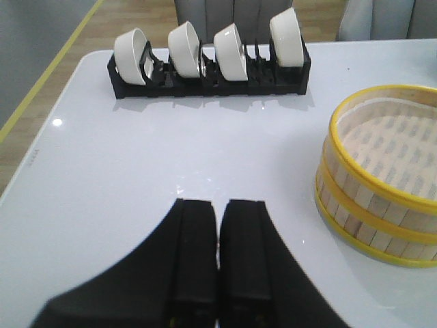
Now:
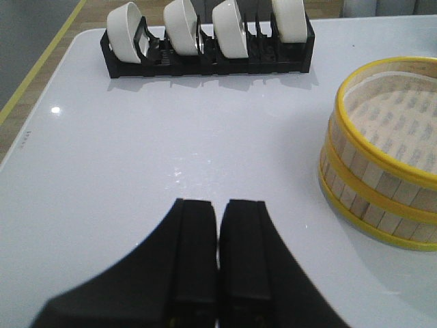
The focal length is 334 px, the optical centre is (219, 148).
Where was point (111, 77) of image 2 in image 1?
[117, 98]
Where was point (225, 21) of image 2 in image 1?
[226, 47]
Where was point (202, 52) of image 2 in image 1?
[204, 75]
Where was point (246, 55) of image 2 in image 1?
[245, 78]
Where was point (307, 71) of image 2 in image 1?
[304, 93]
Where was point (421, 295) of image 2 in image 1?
[411, 311]
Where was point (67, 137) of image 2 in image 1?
[75, 156]
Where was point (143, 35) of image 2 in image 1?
[147, 58]
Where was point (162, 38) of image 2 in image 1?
[165, 61]
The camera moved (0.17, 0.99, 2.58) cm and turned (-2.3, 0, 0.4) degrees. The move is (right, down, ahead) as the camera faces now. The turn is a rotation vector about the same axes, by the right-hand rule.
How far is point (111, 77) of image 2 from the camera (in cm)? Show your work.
Same point in image 1: (117, 98)
Lens distortion: small
Corrected for the turn = (117, 98) rotated by (2.3, 0, -0.4) degrees = (116, 85)
Parallax in y = 85 − 77 = 8 px, too small to triangulate
Depth ≈ 67.7 cm
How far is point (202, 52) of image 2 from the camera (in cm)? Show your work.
Same point in image 1: (204, 75)
Lens distortion: small
Corrected for the turn = (204, 75) rotated by (2.3, 0, -0.4) degrees = (203, 61)
Parallax in y = 61 − 52 = 9 px, too small to triangulate
Depth ≈ 66.5 cm
